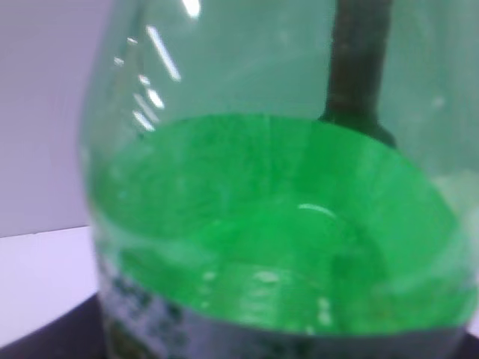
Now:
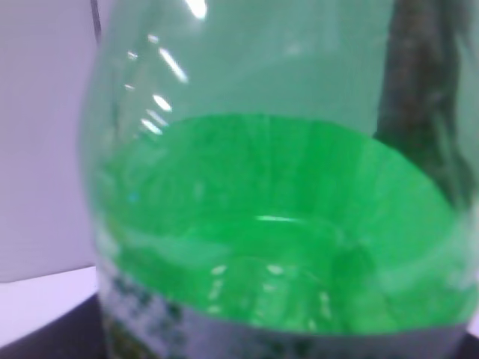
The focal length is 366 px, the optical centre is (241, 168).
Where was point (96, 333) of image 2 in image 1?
on the gripper
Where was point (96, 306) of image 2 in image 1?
on the gripper
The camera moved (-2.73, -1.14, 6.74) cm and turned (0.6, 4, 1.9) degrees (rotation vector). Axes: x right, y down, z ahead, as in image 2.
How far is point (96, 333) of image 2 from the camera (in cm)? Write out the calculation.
Same point in image 1: it moves with the camera, so can't triangulate
Depth by eye ≈ 6.8 cm
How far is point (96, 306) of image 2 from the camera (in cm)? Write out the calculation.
Same point in image 1: it moves with the camera, so can't triangulate
Depth by eye ≈ 8.1 cm
